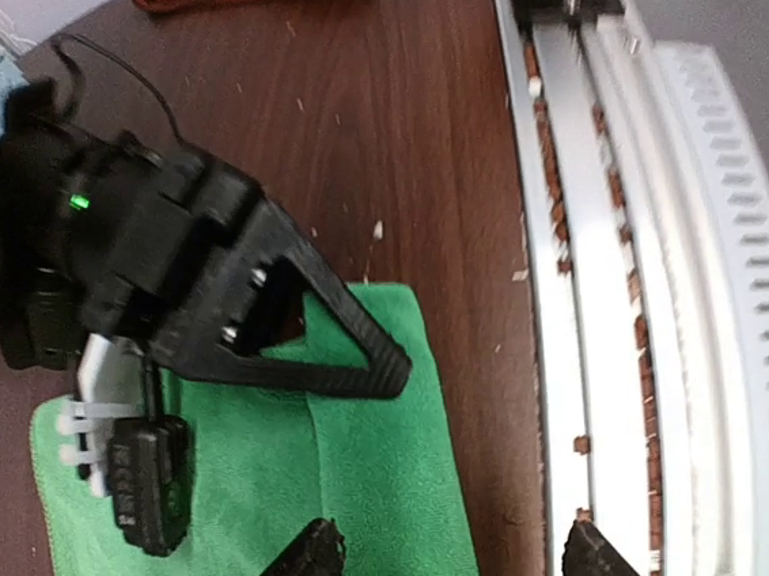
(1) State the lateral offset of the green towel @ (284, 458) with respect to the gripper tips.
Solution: 6.7 centimetres left
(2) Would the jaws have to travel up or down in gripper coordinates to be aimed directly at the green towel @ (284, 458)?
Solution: down
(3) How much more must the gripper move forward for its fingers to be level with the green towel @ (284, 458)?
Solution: 6.7 centimetres
